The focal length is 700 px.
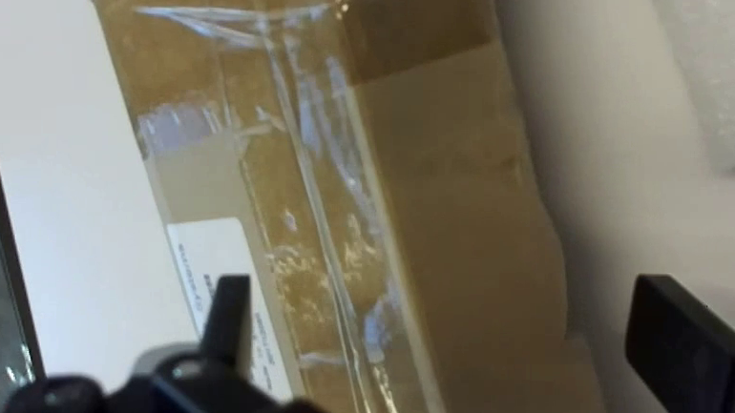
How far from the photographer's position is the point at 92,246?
0.357m

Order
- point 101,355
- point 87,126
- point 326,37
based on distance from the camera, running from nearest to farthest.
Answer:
point 326,37 → point 87,126 → point 101,355

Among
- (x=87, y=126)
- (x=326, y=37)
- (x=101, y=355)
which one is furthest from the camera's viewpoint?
(x=101, y=355)

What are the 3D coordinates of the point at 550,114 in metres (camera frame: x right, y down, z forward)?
(0.048, -0.024, 0.190)

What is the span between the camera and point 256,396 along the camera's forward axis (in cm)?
10.4

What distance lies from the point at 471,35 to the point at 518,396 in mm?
82

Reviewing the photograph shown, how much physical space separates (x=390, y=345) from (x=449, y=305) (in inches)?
0.68

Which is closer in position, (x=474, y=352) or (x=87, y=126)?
(x=474, y=352)

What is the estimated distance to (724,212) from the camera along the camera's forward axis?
172mm

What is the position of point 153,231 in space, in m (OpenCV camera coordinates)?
(-0.100, 0.012, 0.319)

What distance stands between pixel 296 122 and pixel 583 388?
0.305 feet

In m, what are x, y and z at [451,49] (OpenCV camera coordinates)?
(0.018, -0.034, 0.155)

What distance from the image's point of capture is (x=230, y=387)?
108 mm

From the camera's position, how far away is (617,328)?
7.67 inches

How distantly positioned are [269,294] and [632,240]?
0.318ft

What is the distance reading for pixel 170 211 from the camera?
232mm

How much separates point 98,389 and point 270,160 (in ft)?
0.277

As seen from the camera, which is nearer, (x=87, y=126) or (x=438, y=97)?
(x=438, y=97)

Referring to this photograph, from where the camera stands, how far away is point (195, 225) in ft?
0.727

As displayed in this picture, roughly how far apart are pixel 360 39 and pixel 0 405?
3513 mm

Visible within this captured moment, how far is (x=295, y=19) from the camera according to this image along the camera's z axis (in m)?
0.156

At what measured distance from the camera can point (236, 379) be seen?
111 millimetres

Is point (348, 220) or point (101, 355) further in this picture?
point (101, 355)
